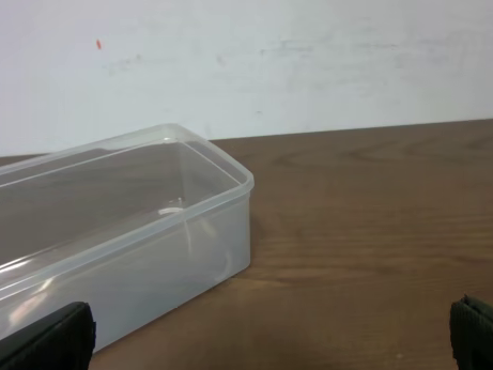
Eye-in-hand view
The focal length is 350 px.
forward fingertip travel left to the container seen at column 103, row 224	26.7 centimetres
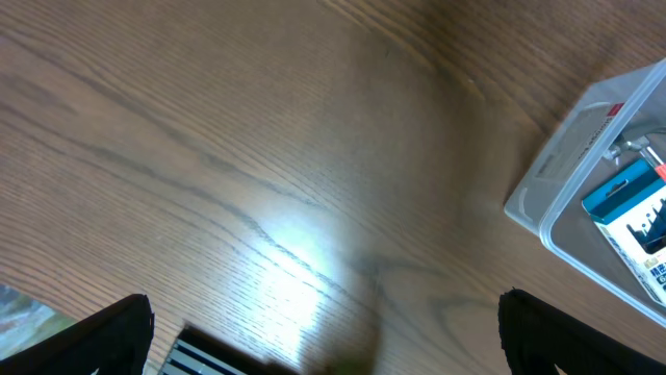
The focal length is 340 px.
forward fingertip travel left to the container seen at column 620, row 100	20.7 centimetres
